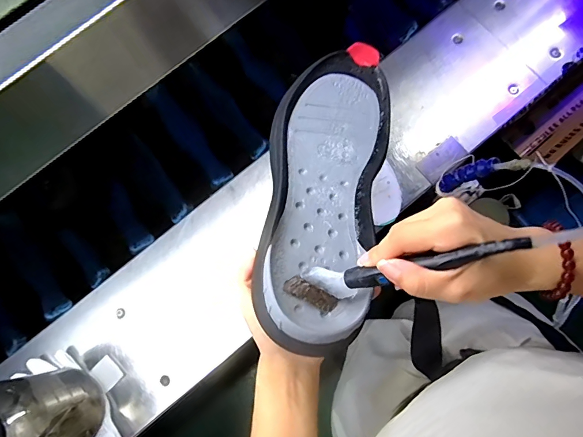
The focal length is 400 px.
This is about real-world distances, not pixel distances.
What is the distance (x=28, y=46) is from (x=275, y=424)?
1.139 ft

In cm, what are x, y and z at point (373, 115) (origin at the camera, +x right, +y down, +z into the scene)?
(8.9, -11.1, 42.3)

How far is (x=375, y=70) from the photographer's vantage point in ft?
1.422

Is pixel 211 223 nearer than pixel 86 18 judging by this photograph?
No

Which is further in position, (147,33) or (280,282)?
(147,33)

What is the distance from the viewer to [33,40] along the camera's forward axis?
1.033 feet

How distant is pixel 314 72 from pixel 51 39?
225 mm

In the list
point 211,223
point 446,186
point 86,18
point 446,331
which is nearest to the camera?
point 86,18

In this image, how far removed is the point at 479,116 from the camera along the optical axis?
2.242 ft

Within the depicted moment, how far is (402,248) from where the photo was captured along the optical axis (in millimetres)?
258

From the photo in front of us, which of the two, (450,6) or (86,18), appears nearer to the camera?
(86,18)

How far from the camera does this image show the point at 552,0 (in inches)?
29.19

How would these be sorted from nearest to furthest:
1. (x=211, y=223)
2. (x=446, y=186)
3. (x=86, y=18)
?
(x=86, y=18) < (x=446, y=186) < (x=211, y=223)

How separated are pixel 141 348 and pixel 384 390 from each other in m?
0.445

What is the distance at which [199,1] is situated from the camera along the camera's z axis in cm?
77.1

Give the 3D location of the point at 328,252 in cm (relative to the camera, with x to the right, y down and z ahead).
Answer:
(3.3, 3.0, 34.3)

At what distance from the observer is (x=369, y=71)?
0.434 metres

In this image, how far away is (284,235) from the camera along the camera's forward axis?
13.26 inches

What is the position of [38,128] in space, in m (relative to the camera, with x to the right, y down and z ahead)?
(-0.453, -0.163, 0.760)

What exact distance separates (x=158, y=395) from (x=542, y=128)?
90.0 cm

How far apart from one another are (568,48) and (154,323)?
2.883 feet

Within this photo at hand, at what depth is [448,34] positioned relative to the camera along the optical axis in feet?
2.375

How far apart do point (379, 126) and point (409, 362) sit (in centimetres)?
25.3
